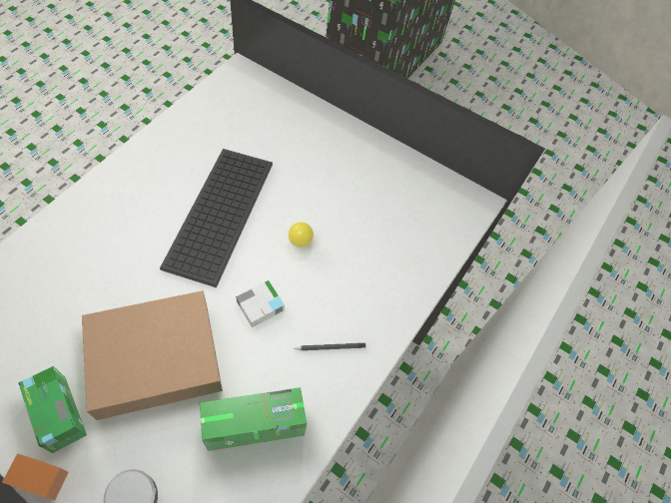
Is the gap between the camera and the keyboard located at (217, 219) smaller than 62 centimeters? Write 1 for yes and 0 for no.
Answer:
0
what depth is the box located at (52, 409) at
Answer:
Its depth is about 89.9 centimeters.
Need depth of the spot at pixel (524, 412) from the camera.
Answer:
Looks like 203.2 centimeters.
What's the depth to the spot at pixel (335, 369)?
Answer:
About 106.2 centimeters.
